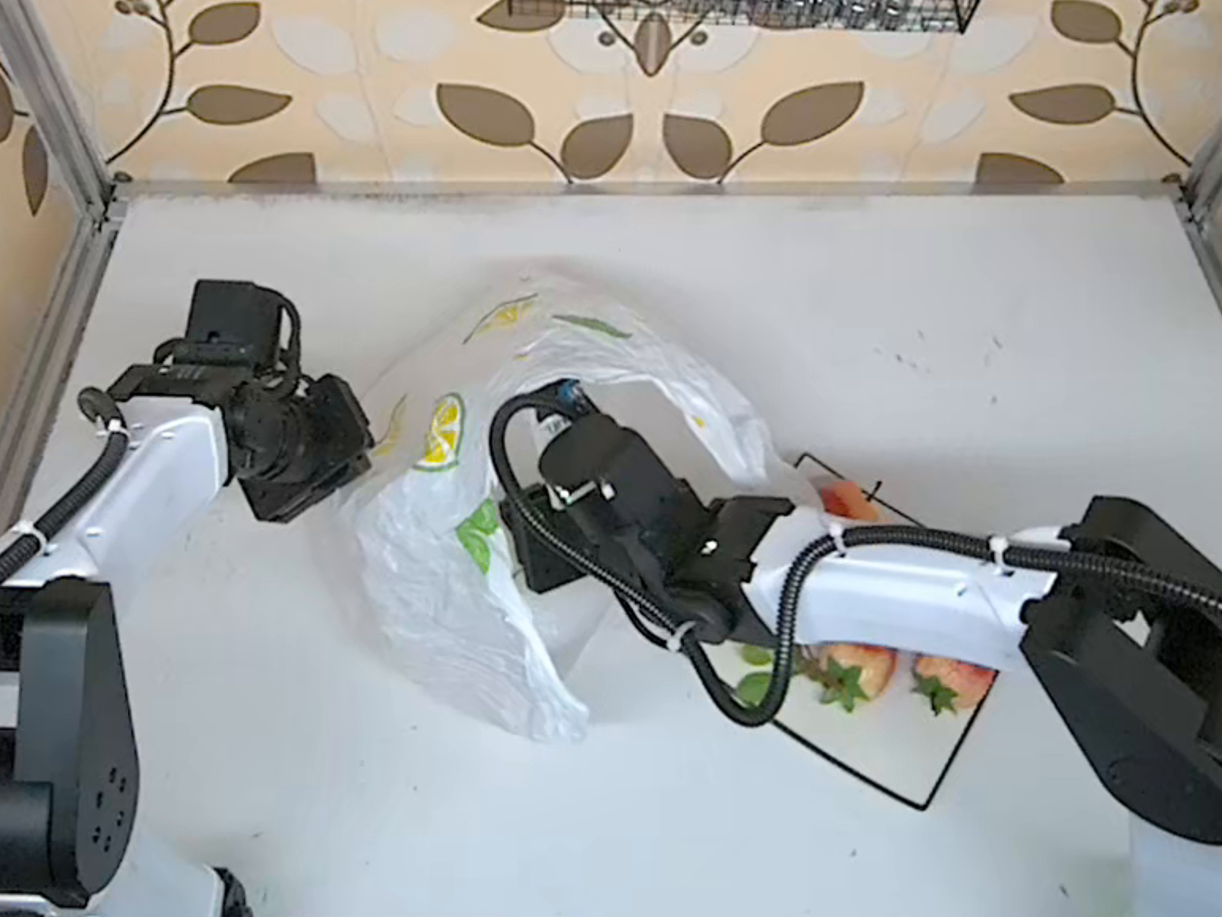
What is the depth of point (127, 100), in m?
1.197
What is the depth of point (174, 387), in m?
0.662
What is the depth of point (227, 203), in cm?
123.2
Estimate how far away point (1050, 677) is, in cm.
48.6
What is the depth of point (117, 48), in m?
1.134
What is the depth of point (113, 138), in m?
1.230
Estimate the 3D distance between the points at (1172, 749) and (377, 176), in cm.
96.0
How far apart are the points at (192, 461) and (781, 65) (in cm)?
73.7
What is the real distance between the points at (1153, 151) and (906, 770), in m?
0.735
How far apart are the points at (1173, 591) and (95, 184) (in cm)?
111.7
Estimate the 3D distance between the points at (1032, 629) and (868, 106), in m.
0.782
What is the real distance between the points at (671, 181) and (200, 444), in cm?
73.2
